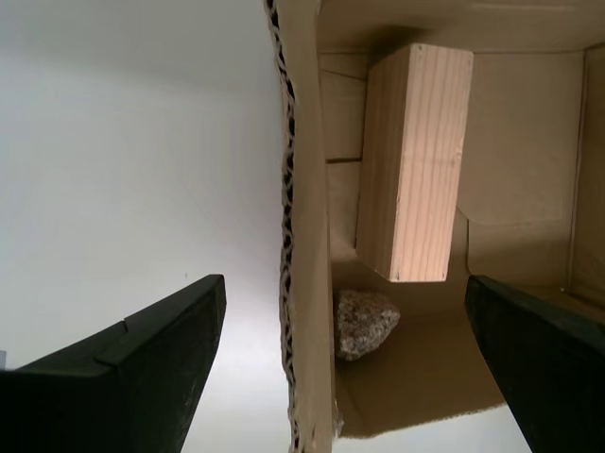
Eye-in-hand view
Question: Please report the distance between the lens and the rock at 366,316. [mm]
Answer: 229

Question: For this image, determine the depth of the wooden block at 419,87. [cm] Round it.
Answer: 19

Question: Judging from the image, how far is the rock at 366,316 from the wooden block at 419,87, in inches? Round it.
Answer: 5

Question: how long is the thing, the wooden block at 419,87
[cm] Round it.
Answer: 12

